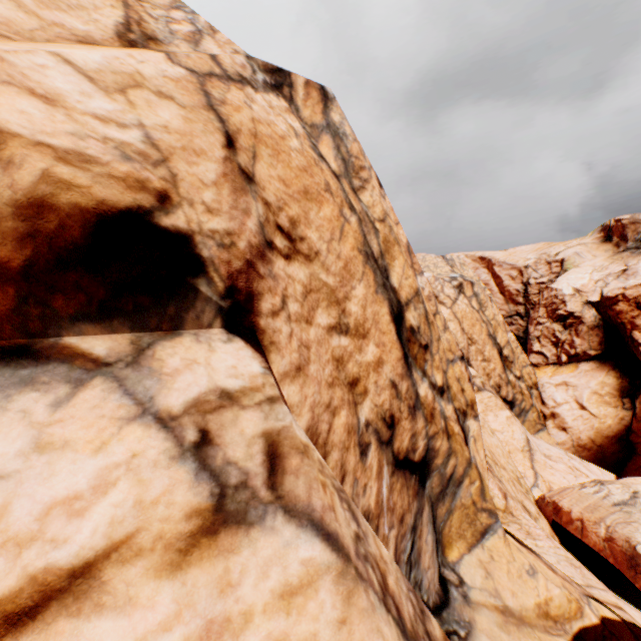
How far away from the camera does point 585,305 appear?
35.0m

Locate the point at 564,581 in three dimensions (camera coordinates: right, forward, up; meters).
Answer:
(7.42, 9.75, -7.94)

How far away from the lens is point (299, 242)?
6.14 metres

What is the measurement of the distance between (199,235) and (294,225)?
8.06 feet

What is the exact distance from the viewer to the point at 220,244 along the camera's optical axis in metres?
4.28

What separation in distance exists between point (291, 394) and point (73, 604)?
3128 mm

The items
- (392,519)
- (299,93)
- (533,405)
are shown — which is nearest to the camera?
(392,519)

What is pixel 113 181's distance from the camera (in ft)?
10.6

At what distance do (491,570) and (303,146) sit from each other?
12.7 metres

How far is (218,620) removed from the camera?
2104 mm

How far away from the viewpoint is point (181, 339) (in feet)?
12.4

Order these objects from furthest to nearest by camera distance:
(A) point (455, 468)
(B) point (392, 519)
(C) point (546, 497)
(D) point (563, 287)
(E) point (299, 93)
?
(D) point (563, 287)
(C) point (546, 497)
(A) point (455, 468)
(E) point (299, 93)
(B) point (392, 519)

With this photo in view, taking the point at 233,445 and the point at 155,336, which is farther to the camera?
the point at 155,336

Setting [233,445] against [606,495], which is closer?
[233,445]

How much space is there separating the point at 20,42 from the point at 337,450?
7.22 meters

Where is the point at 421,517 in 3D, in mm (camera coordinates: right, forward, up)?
(2684, 8547, -5248)

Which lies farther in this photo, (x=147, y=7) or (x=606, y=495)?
(x=606, y=495)

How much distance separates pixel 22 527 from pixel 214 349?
6.81 ft

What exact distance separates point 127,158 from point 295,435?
345 cm

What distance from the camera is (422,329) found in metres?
10.0

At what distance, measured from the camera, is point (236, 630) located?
2.09 m

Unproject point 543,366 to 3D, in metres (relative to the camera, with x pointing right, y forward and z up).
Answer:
(26.10, 37.53, -5.34)

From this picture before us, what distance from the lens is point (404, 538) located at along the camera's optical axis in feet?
24.3
